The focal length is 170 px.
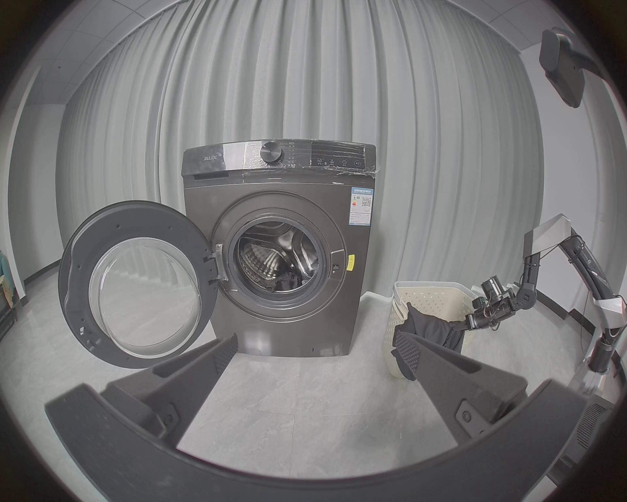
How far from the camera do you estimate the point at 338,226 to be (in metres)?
0.501

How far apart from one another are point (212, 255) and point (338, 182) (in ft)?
1.458

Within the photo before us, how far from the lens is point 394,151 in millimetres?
882

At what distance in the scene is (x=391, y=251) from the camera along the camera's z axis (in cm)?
106.9

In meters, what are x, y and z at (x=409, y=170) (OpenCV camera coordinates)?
(0.573, -0.475, 0.868)

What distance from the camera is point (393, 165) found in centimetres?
91.3

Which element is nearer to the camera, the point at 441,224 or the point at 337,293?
the point at 337,293

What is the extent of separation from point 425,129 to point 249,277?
1.278m

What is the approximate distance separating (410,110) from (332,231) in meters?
0.958

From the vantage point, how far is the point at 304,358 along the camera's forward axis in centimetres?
69.8

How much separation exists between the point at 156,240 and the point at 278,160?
14.95 inches

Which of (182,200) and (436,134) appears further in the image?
(182,200)

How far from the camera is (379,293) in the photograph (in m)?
1.188

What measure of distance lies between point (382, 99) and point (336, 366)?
4.729ft

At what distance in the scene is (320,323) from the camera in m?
0.620

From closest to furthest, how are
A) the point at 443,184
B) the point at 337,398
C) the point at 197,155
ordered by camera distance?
the point at 197,155
the point at 337,398
the point at 443,184

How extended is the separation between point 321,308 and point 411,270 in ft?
2.728

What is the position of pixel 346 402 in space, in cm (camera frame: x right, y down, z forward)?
(12.7, 57.4, 49.6)

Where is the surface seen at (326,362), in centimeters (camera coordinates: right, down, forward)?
(6.0, 51.0, 68.1)

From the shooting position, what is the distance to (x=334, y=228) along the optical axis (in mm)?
507

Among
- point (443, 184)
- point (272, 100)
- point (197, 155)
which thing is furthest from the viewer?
point (443, 184)

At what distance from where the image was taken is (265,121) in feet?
2.601

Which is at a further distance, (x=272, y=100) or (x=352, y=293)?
(x=272, y=100)
